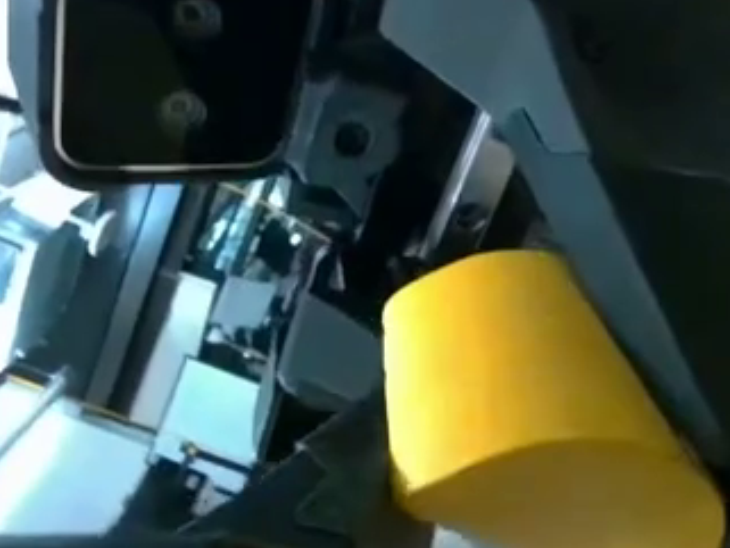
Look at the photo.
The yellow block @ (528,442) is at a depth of 2.5 inches.
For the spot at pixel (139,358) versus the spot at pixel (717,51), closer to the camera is the spot at pixel (717,51).
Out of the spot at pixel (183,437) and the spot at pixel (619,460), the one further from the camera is the spot at pixel (183,437).
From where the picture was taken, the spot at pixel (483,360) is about 2.9 inches away.
